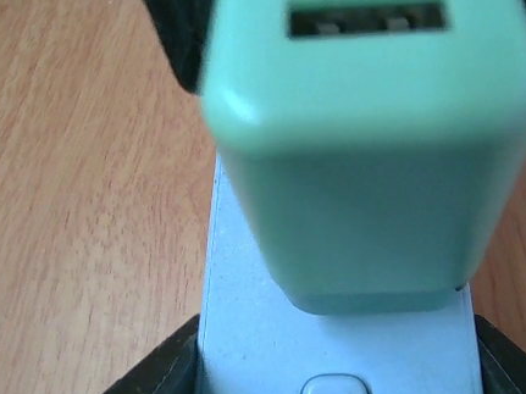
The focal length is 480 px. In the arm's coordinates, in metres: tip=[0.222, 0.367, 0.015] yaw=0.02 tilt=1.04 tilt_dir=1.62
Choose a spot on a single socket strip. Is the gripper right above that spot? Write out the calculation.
Single socket strip: pixel (338, 372)
Where the gripper would land: (337, 342)
Error right in the image ≈ 0.001 m
Error up in the image ≈ -0.010 m
Image right, in the arm's axes = (cos(yaw), sin(yaw)) = (cos(0.02), sin(0.02)) = (1.000, 0.020)
Image up, in the arm's axes = (-sin(yaw), cos(yaw)) = (-0.020, 1.000)
Move = error right × image right + error up × image up = 0.001 × (1.000, 0.020) + (-0.010) × (-0.020, 1.000) = (0.001, -0.010) m
Target = tip + move = (0.222, 0.367) + (0.001, -0.010) = (0.223, 0.357) m
Distance to move = √(0.001² + (-0.010)²) = 0.010 m
Lined up (within 0.02 m)? 0.010 < 0.02, so yes
